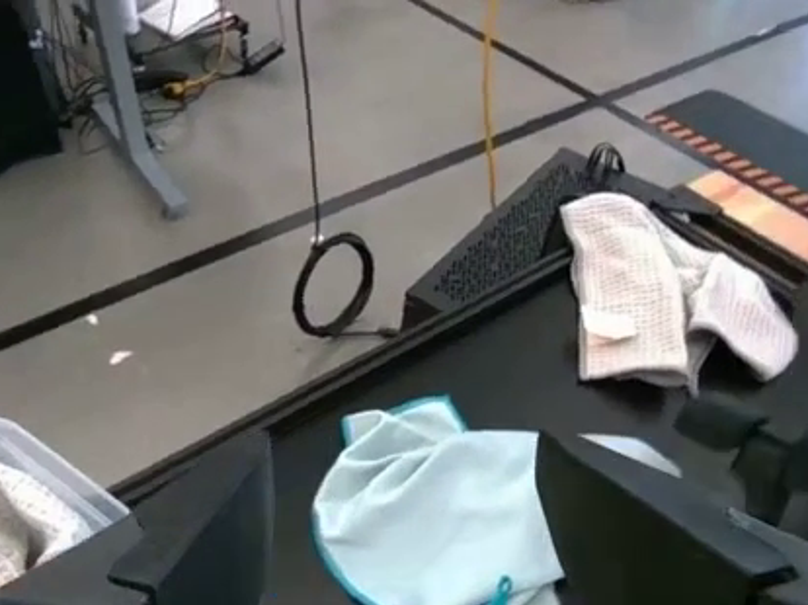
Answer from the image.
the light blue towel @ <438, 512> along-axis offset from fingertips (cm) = 30.7
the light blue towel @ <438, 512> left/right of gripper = right
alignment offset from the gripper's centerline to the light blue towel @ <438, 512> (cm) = 5.8 right / 21.3 down
